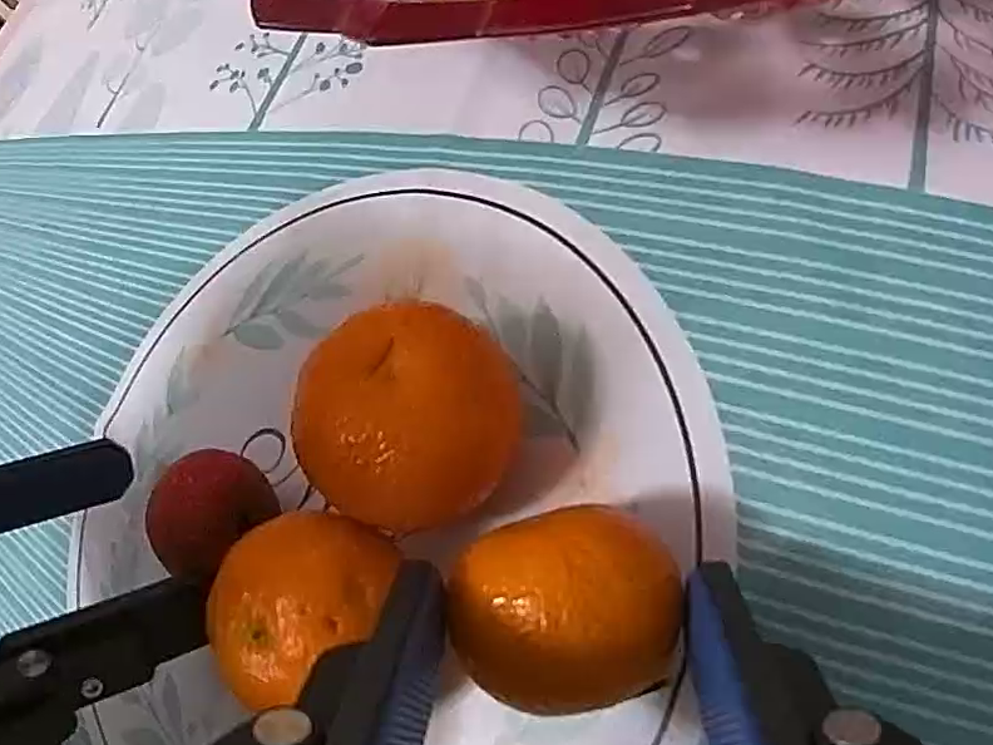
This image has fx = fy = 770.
(1) Let me know whether the rim-side mandarin exceeds 6.5 centimeters in width.
Solution: No
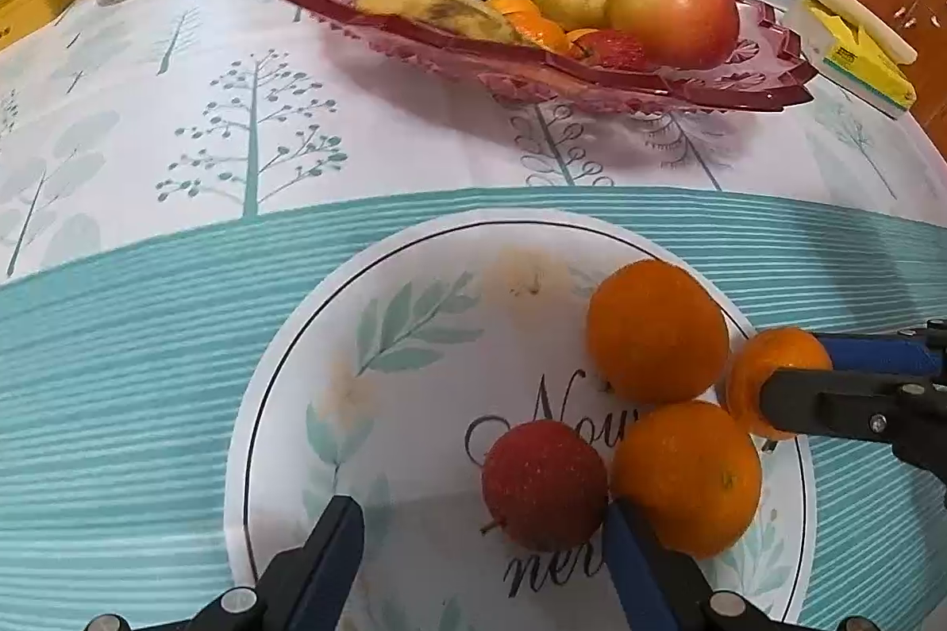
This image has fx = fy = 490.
(2) Let me know whether the red fruit exceeds 2.3 centimeters in width.
Solution: Yes
